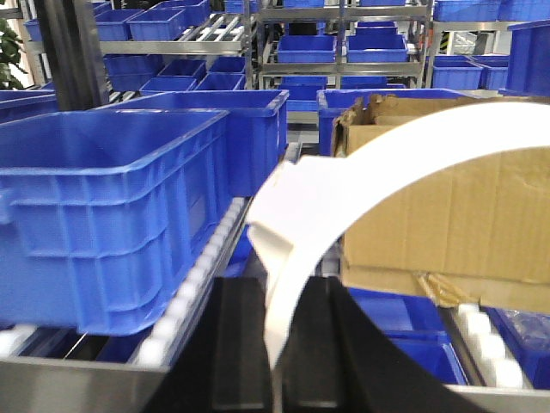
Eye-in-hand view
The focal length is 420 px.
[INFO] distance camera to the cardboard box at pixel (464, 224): 415 millimeters
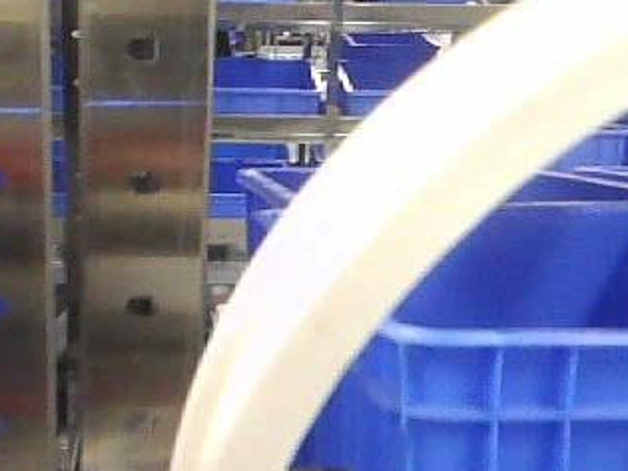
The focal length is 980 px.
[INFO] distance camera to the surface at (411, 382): 326 millimeters
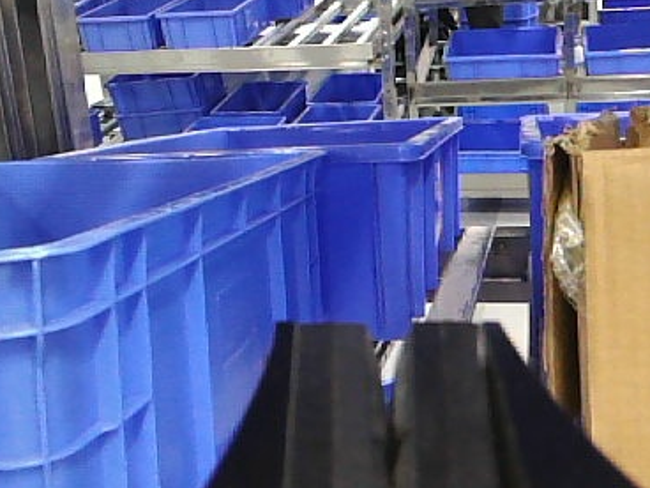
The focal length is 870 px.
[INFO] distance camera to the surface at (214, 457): 456 millimeters
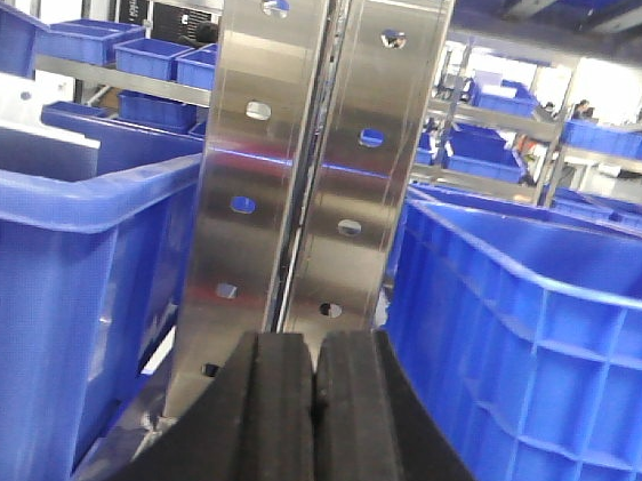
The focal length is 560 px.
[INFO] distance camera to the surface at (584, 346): 264 millimeters
